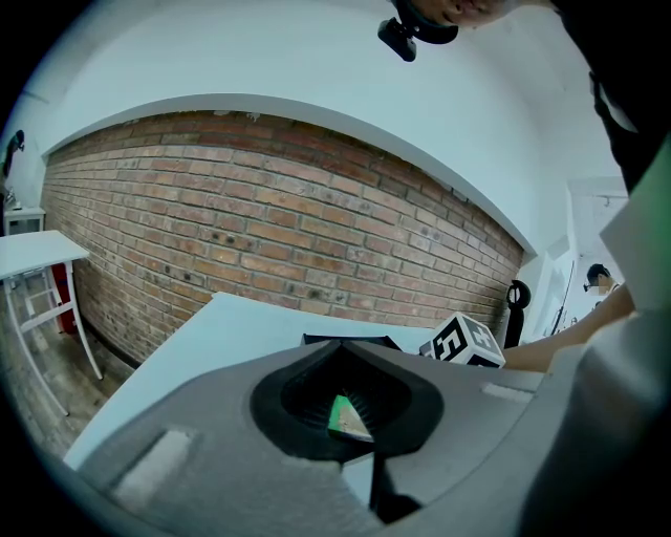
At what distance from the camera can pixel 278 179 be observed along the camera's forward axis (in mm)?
475

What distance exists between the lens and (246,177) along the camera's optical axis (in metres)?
0.455

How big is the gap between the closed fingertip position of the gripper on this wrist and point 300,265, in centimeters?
45.3

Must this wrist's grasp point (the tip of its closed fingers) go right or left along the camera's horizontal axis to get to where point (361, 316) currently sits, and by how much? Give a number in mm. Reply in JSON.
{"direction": "right", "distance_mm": 90}

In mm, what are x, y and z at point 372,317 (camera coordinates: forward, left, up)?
(629, -148, -216)

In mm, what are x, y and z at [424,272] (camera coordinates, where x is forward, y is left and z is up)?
(640, -380, -30)

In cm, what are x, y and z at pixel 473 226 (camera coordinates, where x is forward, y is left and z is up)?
(65.5, -70.2, 20.3)

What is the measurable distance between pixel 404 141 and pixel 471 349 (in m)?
0.553

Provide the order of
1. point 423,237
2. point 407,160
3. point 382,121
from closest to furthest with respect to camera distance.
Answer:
point 382,121, point 407,160, point 423,237

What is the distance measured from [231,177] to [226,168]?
4.2cm

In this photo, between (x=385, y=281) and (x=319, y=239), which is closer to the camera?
(x=319, y=239)

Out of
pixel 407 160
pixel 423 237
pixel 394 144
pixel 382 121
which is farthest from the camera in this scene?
pixel 423 237

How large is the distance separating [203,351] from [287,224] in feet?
1.403

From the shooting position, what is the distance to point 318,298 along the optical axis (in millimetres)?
572

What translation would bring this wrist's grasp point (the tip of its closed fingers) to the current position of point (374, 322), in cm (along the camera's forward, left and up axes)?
(52.6, -15.1, -18.9)

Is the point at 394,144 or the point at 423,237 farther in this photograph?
the point at 423,237

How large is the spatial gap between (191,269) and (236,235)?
232 millimetres

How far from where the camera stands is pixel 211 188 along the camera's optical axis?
0.437m

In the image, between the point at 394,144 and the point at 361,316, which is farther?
the point at 361,316

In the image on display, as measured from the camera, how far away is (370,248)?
1.886 ft

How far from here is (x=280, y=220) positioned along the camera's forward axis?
50.2 cm

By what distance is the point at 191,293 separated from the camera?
1.573ft

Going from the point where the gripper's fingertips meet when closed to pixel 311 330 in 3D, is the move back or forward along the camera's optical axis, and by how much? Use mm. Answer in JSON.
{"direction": "forward", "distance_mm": 365}

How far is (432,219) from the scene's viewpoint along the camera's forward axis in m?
0.603

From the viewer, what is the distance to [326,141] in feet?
1.557

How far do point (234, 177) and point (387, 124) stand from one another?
526 mm

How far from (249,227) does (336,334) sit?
1.514 ft
